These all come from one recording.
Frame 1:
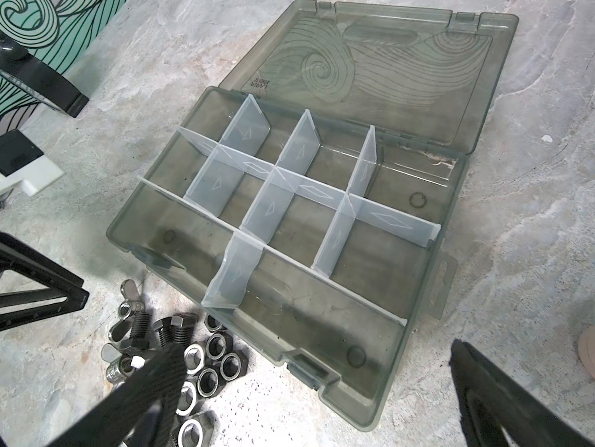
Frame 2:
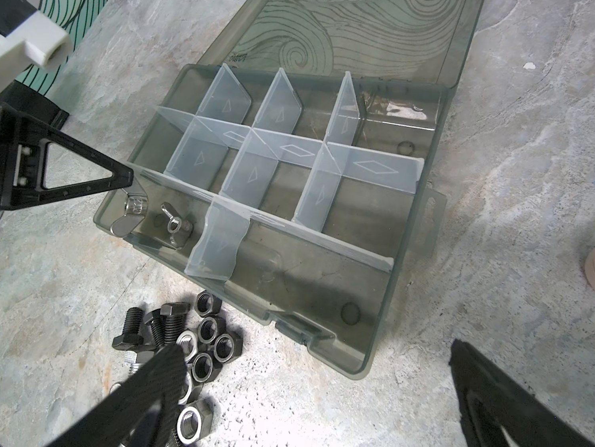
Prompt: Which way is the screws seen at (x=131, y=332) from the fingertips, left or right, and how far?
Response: left 172 mm

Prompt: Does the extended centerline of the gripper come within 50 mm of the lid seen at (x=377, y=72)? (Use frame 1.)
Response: no

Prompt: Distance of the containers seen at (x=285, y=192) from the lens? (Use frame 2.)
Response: roughly 268 mm

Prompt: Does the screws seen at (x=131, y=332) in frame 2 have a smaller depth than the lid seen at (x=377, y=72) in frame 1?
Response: yes

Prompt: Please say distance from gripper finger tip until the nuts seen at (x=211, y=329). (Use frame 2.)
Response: roughly 184 mm

